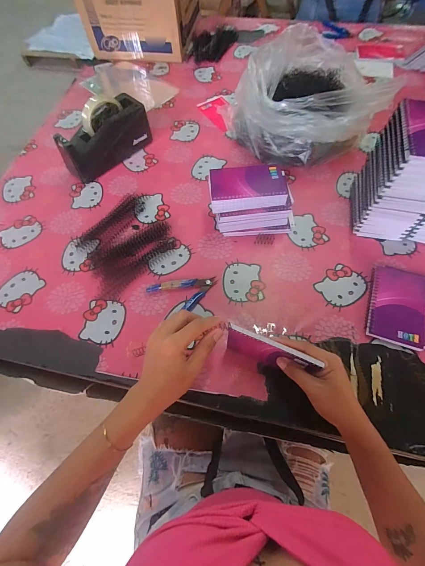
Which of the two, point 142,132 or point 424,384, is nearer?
point 424,384

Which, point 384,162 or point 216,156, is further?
point 216,156

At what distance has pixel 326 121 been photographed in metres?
0.567

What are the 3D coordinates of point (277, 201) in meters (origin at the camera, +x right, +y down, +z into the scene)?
(0.115, -0.144, 0.499)

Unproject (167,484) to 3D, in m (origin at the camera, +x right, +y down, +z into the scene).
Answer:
(-0.080, 0.359, 0.502)

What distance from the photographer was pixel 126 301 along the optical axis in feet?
1.637

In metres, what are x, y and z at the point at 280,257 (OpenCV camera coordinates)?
(0.127, -0.047, 0.530)

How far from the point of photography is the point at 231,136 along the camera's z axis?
2.272ft

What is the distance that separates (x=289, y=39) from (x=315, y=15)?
2.293ft

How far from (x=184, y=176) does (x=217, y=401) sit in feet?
1.584

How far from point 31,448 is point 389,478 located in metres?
1.389

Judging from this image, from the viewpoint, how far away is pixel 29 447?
1198mm

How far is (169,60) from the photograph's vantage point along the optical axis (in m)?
0.871

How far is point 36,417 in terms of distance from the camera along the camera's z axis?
1.247 meters

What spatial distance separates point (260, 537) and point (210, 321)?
0.217m

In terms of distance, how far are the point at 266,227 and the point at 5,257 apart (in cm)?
51.8

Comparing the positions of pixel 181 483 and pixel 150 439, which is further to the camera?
pixel 150 439

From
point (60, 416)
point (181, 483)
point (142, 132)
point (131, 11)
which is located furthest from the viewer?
point (60, 416)

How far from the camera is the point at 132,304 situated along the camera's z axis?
0.497 metres

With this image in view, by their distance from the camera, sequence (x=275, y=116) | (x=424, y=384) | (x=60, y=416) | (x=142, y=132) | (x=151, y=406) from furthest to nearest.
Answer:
1. (x=60, y=416)
2. (x=142, y=132)
3. (x=275, y=116)
4. (x=424, y=384)
5. (x=151, y=406)

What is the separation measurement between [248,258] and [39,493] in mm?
447

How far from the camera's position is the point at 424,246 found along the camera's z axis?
53.9 cm

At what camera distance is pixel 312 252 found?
533 millimetres
